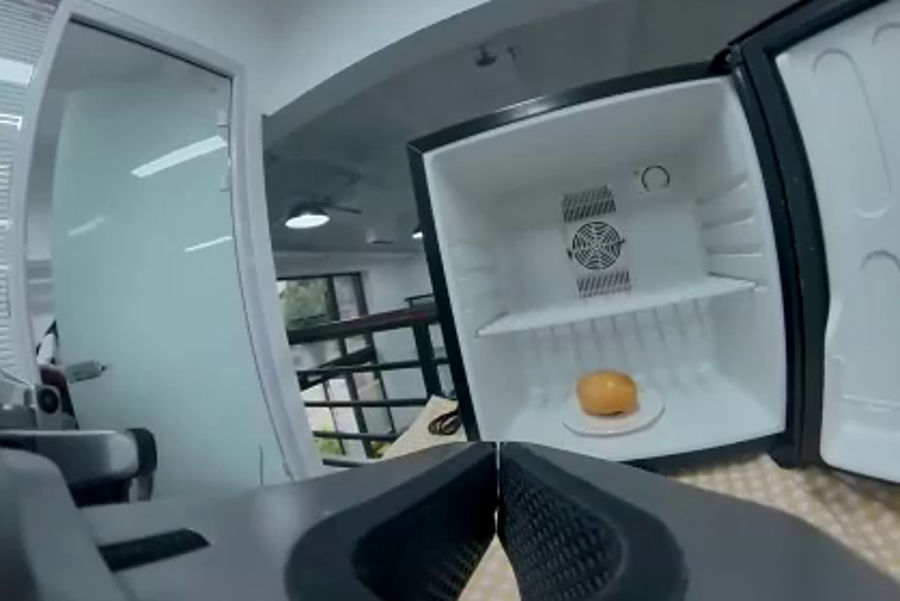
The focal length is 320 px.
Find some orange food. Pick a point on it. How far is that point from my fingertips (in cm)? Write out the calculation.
Where the fingertips would meet: pixel (477, 443), depth ~ 10.7 cm
Orange food: pixel (603, 393), depth ~ 42.4 cm
Ahead = object depth - fingertip depth = 42.4 - 10.7 = 31.7 cm
Right of the fingertips ~ 15.2 cm
Down from the fingertips ~ 8.8 cm
Distance = sqrt(ahead**2 + right**2 + down**2) = sqrt(31.7**2 + 15.2**2 + 8.8**2) = 36.2 cm
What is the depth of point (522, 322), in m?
0.442
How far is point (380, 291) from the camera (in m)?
3.978
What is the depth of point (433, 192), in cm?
39.1
